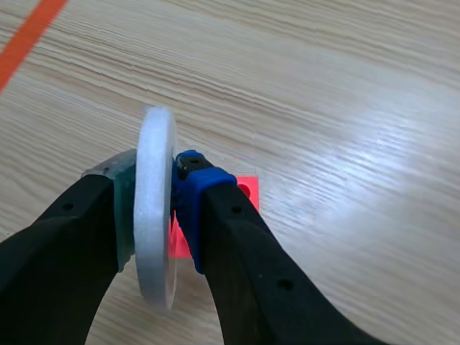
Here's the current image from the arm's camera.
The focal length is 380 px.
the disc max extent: 53 millimetres
